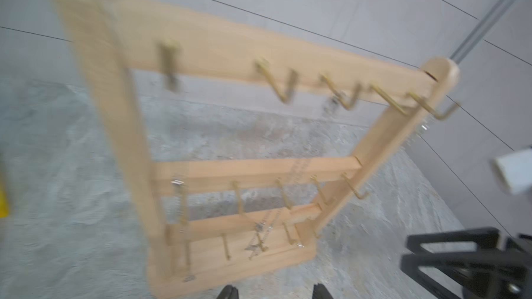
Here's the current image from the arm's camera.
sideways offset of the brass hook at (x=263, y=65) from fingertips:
0.6 cm left
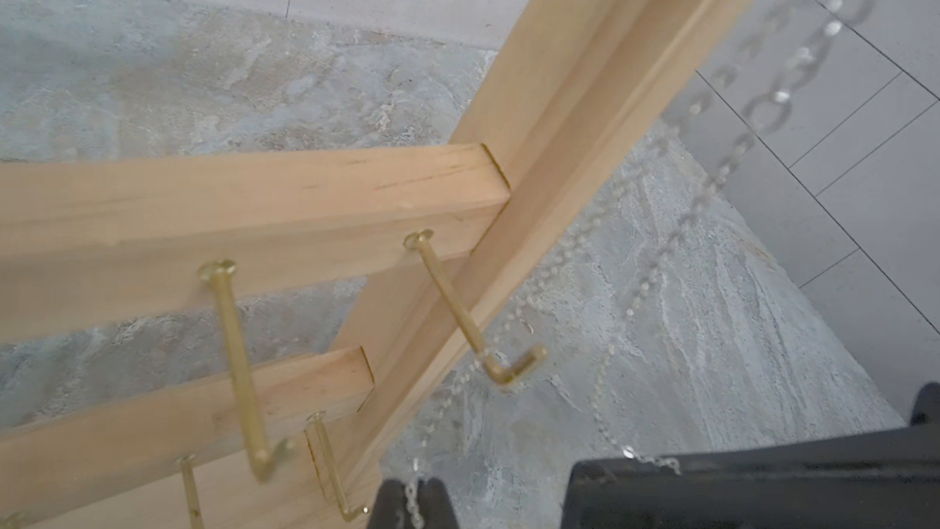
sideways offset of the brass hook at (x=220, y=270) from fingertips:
3.2 cm left
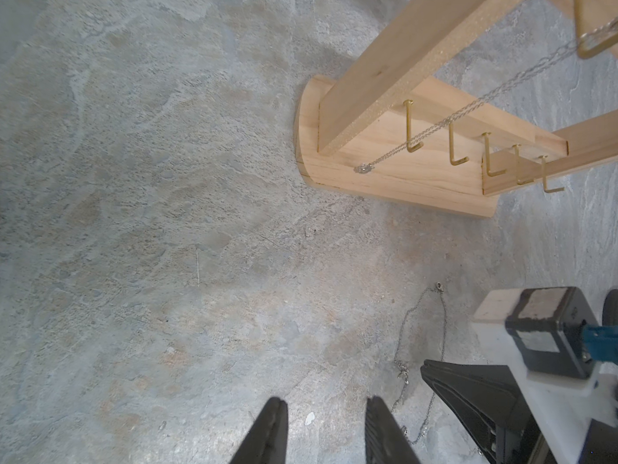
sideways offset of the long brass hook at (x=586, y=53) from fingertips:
9.1 cm right
